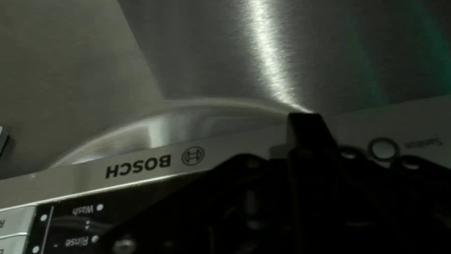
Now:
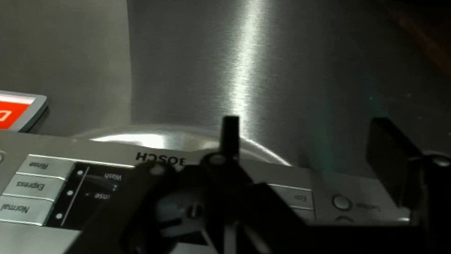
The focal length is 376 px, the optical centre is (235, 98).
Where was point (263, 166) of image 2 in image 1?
[269, 132]
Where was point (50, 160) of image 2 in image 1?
[6, 213]
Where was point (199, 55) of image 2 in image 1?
[173, 7]
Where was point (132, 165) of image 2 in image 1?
[103, 188]
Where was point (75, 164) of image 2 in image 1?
[37, 209]
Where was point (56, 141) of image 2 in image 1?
[12, 184]
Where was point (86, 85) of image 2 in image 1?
[51, 92]
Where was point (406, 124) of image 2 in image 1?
[449, 1]
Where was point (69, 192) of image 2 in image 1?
[35, 249]
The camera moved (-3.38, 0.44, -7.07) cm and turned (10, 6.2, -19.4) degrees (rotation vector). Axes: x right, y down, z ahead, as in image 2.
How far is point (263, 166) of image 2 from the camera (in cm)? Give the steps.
Same point in image 1: (269, 132)
Lens distortion: small
With the camera's turn undone = (269, 132) rotated by (-10, -6.2, 19.4) degrees = (204, 201)
Parallax in x = 204 - 263 = -59 px
Pixels from centre = 204 - 235 = -31 px
Depth = (focal length * move right - pixels from centre * move ahead) / parallax = (376 * (-3.38) - (-31) * (-7.07)) / (-59) = (-1270.88 - 219.17) / (-59) = -1490.05 / (-59) = 25.3 cm
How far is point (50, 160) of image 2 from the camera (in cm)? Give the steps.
Same point in image 1: (6, 213)
Lens distortion: small
With the camera's turn undone = (6, 213) rotated by (-10, -6.2, 19.4) degrees = (-110, 197)
Parallax in x = -110 - 50 = -160 px
Pixels from centre = -110 - 235 = -345 px
Depth = (focal length * move right - pixels from centre * move ahead) / parallax = (376 * (-3.38) - (-345) * (-7.07)) / (-160) = (-1270.88 - 2439.15) / (-160) = -3710.03 / (-160) = 23.2 cm
